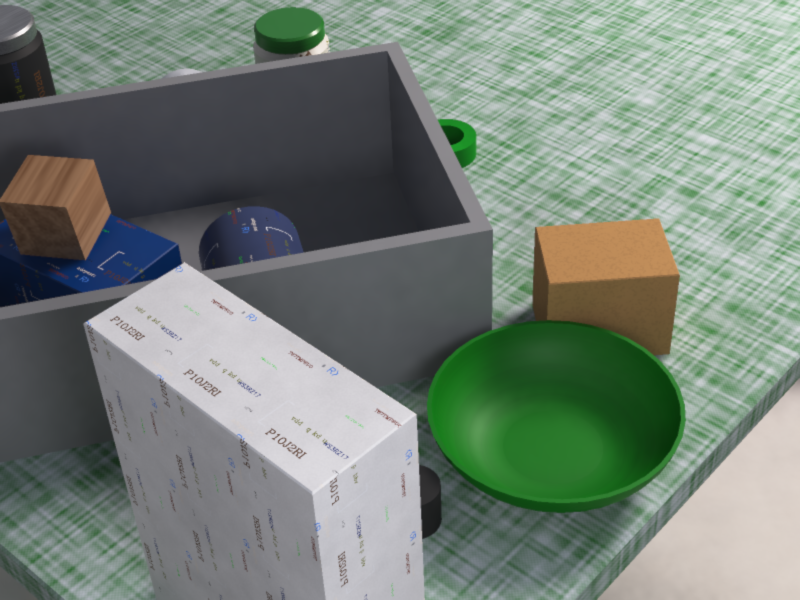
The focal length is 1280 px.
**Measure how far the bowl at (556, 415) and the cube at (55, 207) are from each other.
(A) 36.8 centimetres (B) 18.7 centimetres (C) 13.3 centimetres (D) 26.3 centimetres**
A

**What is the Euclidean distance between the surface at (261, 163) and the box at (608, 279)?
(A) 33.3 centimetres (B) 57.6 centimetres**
A

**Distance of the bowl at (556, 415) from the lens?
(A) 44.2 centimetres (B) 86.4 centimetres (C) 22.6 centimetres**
B

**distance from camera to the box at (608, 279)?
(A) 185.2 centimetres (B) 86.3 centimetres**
B

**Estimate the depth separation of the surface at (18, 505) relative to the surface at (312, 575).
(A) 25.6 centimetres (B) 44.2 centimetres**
A

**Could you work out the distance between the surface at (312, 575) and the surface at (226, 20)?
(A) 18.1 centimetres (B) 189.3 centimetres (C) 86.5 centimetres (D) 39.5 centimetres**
C

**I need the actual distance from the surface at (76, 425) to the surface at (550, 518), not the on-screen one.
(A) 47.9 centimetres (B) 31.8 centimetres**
B

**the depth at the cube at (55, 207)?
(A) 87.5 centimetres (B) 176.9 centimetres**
A

